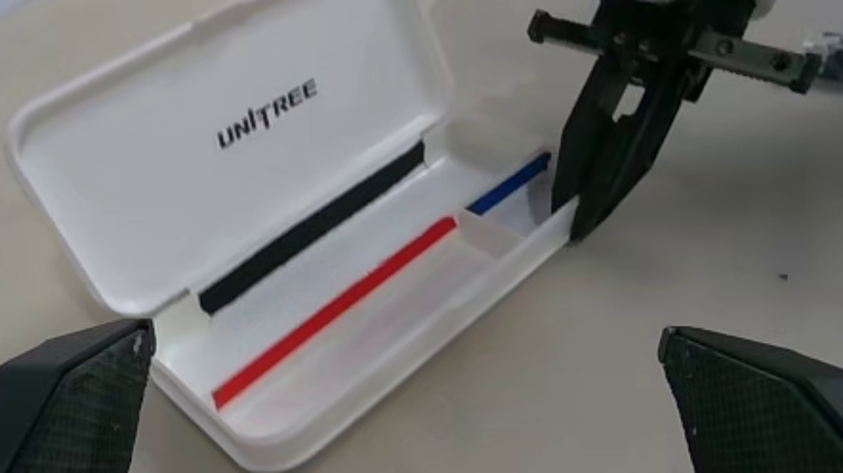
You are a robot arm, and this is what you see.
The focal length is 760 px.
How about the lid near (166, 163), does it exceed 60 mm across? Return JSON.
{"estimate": true}
